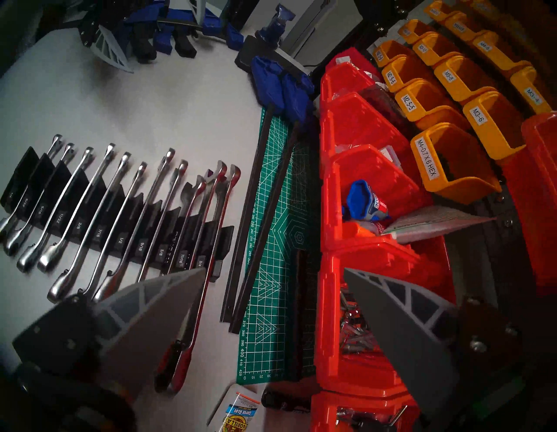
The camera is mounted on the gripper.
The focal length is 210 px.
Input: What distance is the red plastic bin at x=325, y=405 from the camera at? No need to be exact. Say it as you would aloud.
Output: five inches
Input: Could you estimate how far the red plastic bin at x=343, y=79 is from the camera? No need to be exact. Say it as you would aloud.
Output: twelve inches
